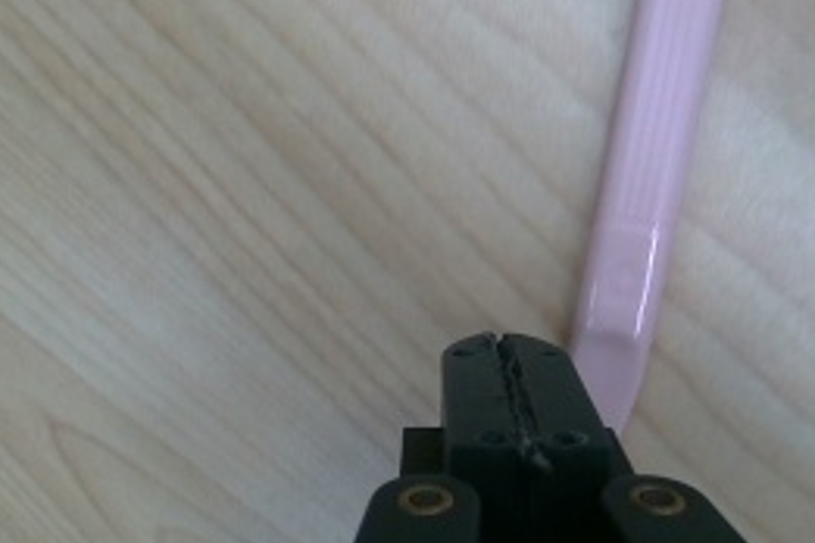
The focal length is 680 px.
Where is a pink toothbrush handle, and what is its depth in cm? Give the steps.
Pixel: (622, 313)
Edge pixels: (605, 192), (675, 207)
Apparent size = √((675 − 605)² + (207 − 192)²) = 72 px
Physical size ≈ 1.1 cm
Depth = focal length × physical size / apparent size = 680 × 1.1 / 72 = 10.4 cm
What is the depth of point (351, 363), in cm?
12.3
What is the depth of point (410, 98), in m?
0.12
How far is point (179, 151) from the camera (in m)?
0.12
